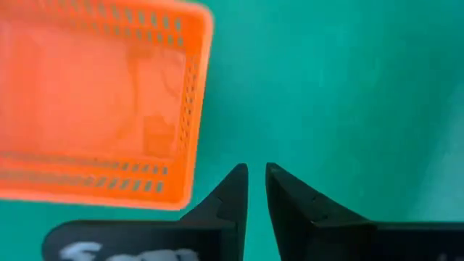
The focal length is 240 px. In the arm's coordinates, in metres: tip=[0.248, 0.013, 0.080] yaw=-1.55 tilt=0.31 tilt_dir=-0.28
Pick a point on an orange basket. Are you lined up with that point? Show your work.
Orange basket: at (104, 59)
Going straight down, the gripper lands at: (236, 148)
Error right in the picture ≈ -0.098 m
Error up in the picture ≈ 0.066 m
Picture right, in the arm's axes = (cos(yaw), sin(yaw)) = (cos(-1.55), sin(-1.55)) = (0.021, -1.000)
Picture up, in the arm's axes = (-sin(yaw), cos(yaw)) = (1.000, 0.021)
Move = error right * picture right + error up * picture up = -0.098 * (0.021, -1.000) + 0.066 * (1.000, 0.021) = (0.064, 0.099) m
Goal = tip + move = (0.248, 0.013) + (0.064, 0.099) = (0.312, 0.112) m
Distance to move = sqrt(0.064^2 + 0.099^2) = 0.118 m
Lined up (within 0.02 m)? 0.118 >= 0.02, so no
